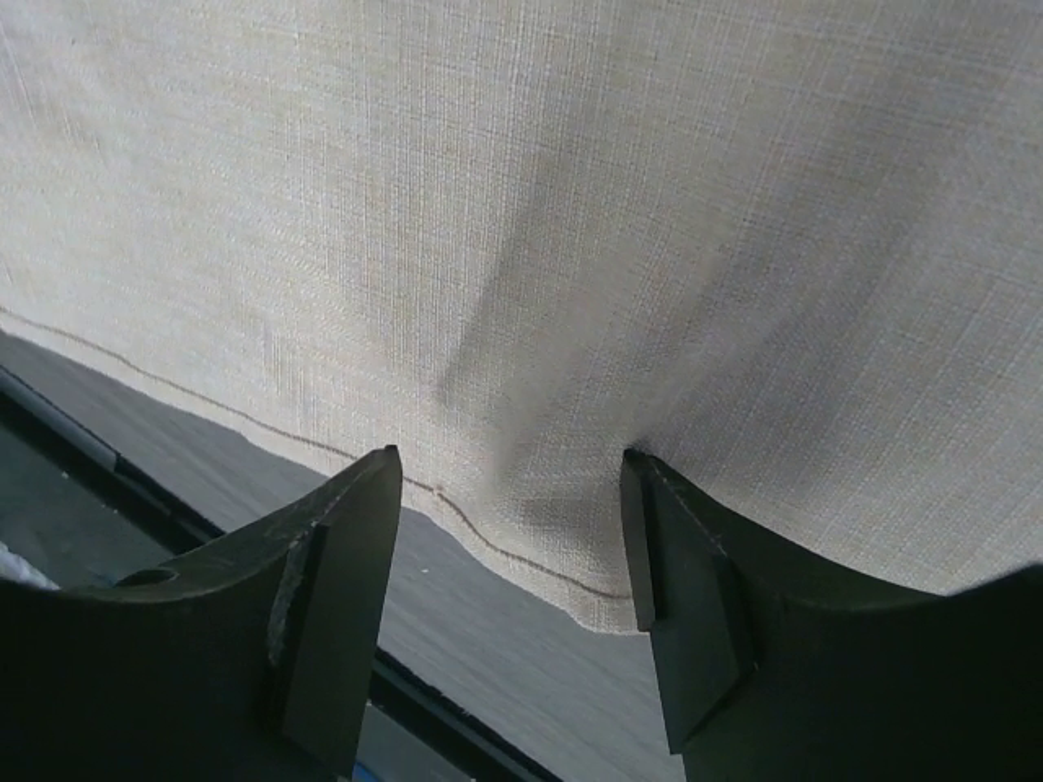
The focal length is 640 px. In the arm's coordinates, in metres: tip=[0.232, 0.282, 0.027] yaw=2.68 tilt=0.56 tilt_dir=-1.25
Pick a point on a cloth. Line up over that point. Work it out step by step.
Cloth: pixel (509, 240)
Going straight down, the gripper lands at: (536, 436)
Error right in the image ≈ -0.007 m
Error up in the image ≈ 0.049 m
Image right, in the arm's axes = (cos(yaw), sin(yaw)) = (cos(2.68), sin(2.68)) = (-0.895, 0.445)
Image up, in the arm's axes = (-sin(yaw), cos(yaw)) = (-0.445, -0.895)
Move = error right * image right + error up * image up = -0.007 * (-0.895, 0.445) + 0.049 * (-0.445, -0.895) = (-0.016, -0.047) m
Goal = tip + move = (0.232, 0.282) + (-0.016, -0.047) = (0.216, 0.235) m
Distance to move = sqrt((-0.016)^2 + (-0.047)^2) = 0.050 m
Lined up before moving (within 0.02 m)? 0.050 >= 0.02, so no
